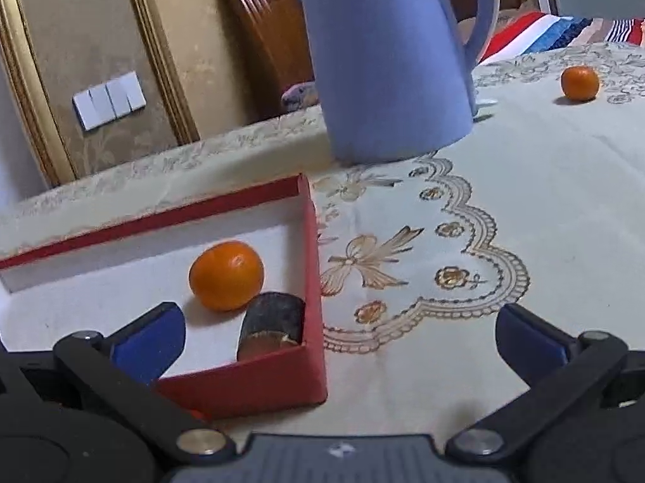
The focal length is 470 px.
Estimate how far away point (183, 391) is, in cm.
17.7
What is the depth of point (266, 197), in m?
0.349
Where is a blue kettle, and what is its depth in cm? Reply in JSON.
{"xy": [390, 60], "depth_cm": 40.4}
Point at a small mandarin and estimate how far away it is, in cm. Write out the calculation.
Pixel: (228, 275)
Opposite edges: (200, 302), (253, 249)
Size in pixels = √((253 − 200)² + (302 − 249)²) = 75 px
Real size ≈ 4.3 cm
Depth = focal length × real size ÷ size in pixels = 470 × 4.3 ÷ 75 = 26.9 cm
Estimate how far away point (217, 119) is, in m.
1.283
